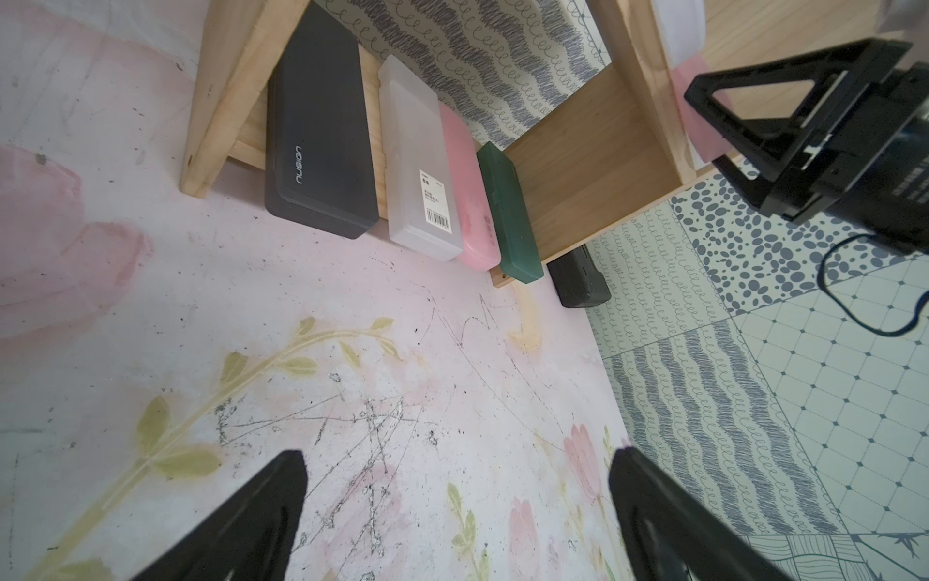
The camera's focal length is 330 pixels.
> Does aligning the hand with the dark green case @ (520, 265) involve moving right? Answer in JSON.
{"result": true}
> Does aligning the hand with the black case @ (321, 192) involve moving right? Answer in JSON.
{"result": false}
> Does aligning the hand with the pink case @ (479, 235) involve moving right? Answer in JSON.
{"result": true}
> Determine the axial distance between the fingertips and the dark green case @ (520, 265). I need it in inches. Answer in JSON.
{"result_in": 12.1}
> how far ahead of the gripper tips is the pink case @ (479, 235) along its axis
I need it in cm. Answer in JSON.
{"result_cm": 27.7}
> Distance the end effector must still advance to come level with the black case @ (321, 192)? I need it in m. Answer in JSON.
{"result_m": 0.143}
